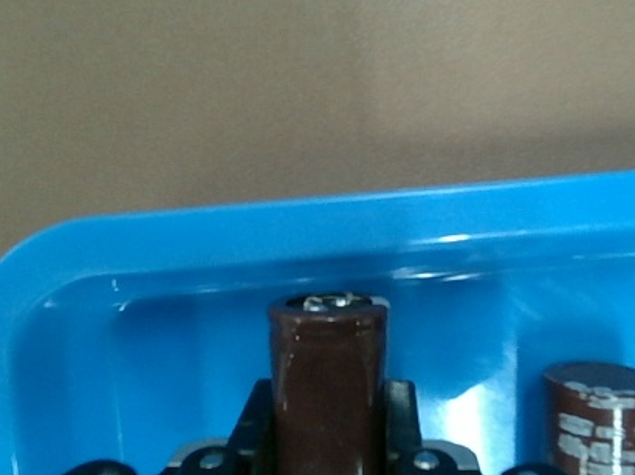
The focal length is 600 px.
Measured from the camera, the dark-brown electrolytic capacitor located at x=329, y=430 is 0.135 meters away.
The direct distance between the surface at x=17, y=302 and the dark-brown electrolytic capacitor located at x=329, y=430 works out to 0.075 meters.
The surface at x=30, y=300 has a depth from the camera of 0.139 meters.
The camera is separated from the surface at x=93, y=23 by 0.168 meters.
